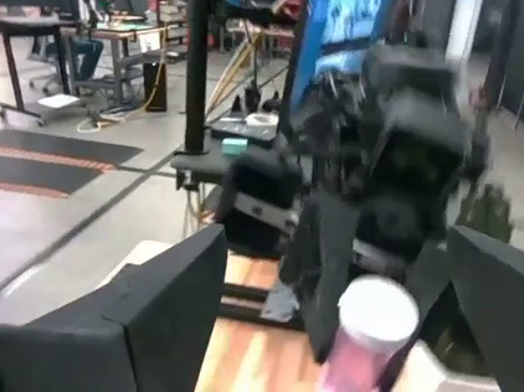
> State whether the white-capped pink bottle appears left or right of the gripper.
Right.
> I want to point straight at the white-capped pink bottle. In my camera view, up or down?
Down.
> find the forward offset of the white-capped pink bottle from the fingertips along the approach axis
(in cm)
About 1.6 centimetres.
